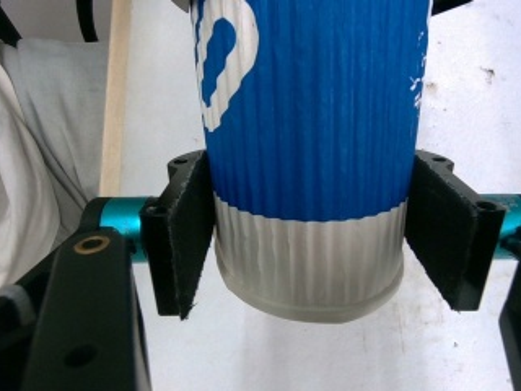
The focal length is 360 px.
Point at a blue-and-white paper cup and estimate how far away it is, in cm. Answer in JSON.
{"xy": [310, 64], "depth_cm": 6.9}
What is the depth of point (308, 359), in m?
0.200
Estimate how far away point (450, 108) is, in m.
0.249
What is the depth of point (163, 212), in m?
0.075
